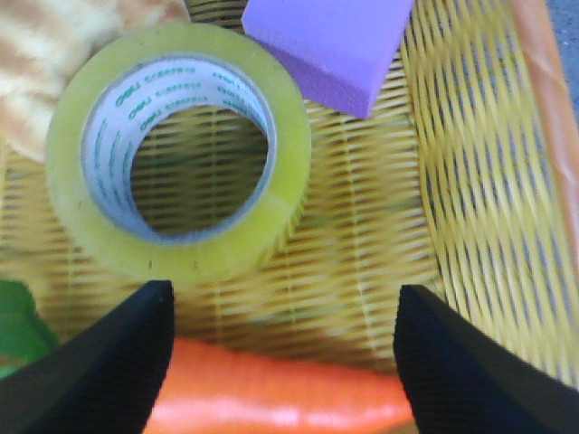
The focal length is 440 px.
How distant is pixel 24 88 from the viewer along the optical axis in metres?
0.212

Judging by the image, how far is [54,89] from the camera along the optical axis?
0.721ft

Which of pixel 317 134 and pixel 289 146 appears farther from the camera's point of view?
pixel 317 134

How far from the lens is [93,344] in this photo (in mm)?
81

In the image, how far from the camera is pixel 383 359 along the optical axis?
0.203 metres

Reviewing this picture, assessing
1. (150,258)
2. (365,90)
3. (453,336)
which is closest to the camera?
(453,336)

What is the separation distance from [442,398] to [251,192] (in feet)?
0.506

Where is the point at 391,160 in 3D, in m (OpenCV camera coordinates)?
(0.054, -0.024, 0.230)

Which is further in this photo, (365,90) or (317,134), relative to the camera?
(317,134)

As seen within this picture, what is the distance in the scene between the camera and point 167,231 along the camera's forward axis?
224 mm

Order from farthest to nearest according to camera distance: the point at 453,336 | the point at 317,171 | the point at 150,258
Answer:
the point at 317,171 > the point at 150,258 > the point at 453,336

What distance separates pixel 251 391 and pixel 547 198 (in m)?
0.136

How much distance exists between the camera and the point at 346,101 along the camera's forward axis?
0.217m

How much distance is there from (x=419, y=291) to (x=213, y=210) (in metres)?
0.137

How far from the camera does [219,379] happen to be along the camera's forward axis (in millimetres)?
177

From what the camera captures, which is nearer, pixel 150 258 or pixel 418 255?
pixel 150 258

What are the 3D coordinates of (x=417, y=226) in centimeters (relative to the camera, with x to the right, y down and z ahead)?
(6.5, 1.0, 22.1)

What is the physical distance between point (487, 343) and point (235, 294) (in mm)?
143

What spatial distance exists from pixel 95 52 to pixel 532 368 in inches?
9.30

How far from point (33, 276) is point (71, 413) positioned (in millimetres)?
183

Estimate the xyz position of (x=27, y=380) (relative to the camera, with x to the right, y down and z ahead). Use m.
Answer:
(-0.039, 0.026, 0.068)

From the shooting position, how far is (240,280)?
0.214m

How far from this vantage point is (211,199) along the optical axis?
22.7cm
